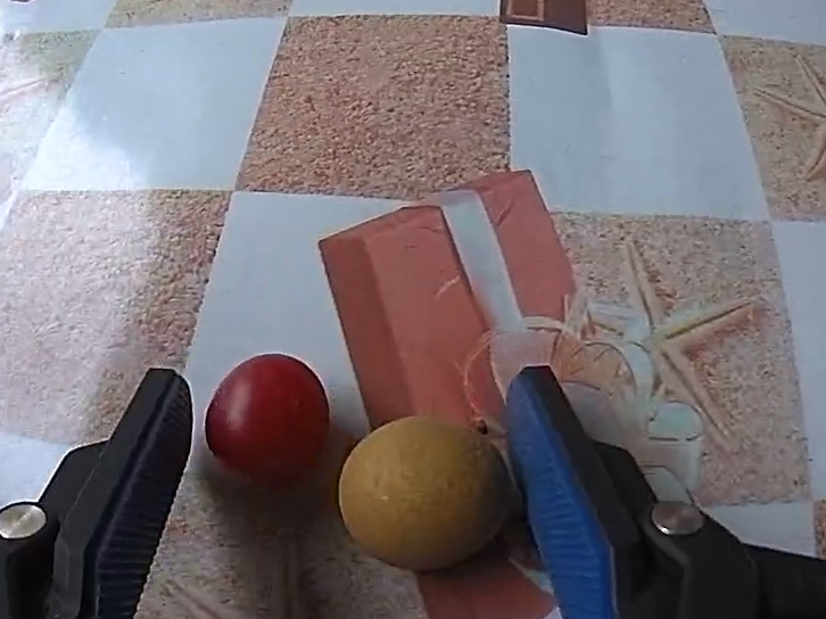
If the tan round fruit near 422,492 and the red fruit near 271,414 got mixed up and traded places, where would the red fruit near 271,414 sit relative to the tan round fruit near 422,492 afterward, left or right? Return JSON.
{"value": "right"}
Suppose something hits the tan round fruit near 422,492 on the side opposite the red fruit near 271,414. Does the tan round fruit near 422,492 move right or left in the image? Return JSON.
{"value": "left"}
